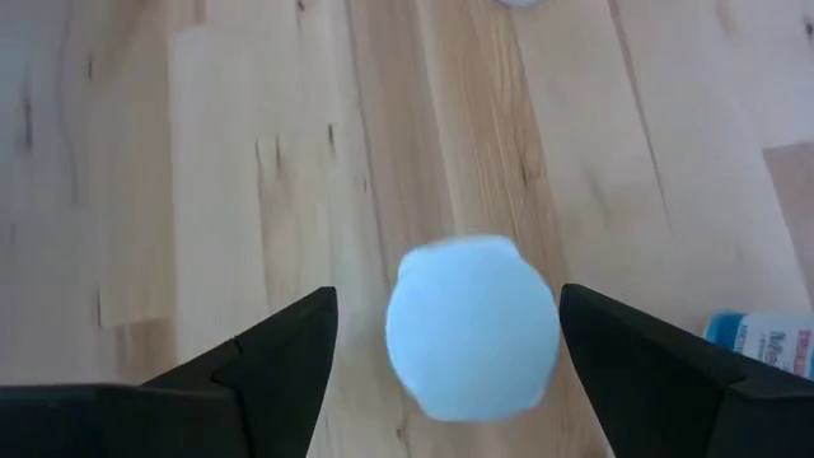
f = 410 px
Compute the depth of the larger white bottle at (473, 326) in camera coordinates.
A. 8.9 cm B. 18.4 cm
A.
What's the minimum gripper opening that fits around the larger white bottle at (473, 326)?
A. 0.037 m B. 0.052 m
A.
